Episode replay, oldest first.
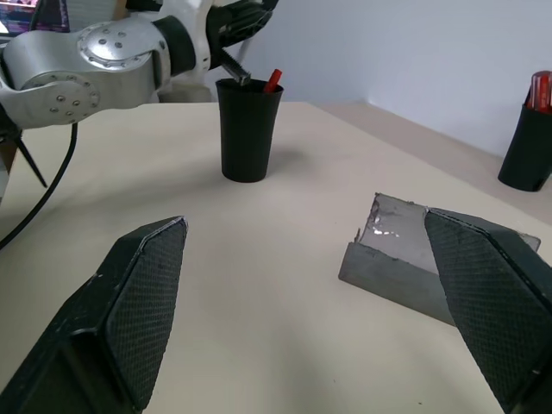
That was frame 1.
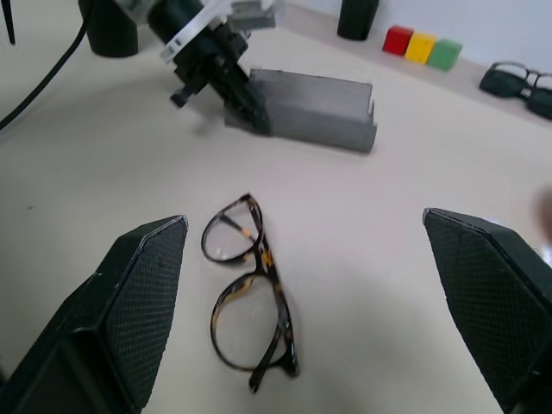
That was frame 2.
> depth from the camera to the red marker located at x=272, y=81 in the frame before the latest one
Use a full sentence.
The camera's distance to the red marker located at x=272, y=81 in the frame before the latest one comes out to 0.414 metres.
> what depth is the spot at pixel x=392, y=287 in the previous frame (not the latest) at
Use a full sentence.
The picture puts the spot at pixel x=392, y=287 in the previous frame (not the latest) at a depth of 0.273 metres.
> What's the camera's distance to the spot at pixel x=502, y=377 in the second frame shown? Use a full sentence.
The range from the camera to the spot at pixel x=502, y=377 in the second frame shown is 0.067 metres.
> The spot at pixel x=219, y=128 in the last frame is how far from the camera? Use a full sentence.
The spot at pixel x=219, y=128 in the last frame has a depth from the camera of 0.353 metres.
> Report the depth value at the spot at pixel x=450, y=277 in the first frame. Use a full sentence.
From where the picture was taken, the spot at pixel x=450, y=277 in the first frame is about 0.087 metres away.
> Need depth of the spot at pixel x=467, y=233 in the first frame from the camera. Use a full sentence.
The depth at the spot at pixel x=467, y=233 in the first frame is 0.080 metres.
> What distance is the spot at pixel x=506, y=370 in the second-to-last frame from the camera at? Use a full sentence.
The spot at pixel x=506, y=370 in the second-to-last frame has a depth from the camera of 0.066 metres.
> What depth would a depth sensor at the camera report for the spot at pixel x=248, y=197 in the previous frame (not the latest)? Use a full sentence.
Seen from the camera, the spot at pixel x=248, y=197 in the previous frame (not the latest) lies at a depth of 0.403 metres.
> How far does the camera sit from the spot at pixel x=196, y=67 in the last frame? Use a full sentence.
The spot at pixel x=196, y=67 in the last frame is at a depth of 0.298 metres.
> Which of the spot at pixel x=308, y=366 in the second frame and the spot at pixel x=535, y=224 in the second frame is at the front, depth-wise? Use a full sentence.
In the depth comparison of the spot at pixel x=308, y=366 in the second frame and the spot at pixel x=535, y=224 in the second frame, the closer one is the spot at pixel x=308, y=366 in the second frame.
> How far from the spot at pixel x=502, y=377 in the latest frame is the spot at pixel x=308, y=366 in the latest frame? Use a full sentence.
Measured point to point, the spot at pixel x=308, y=366 in the latest frame and the spot at pixel x=502, y=377 in the latest frame are 0.128 metres apart.
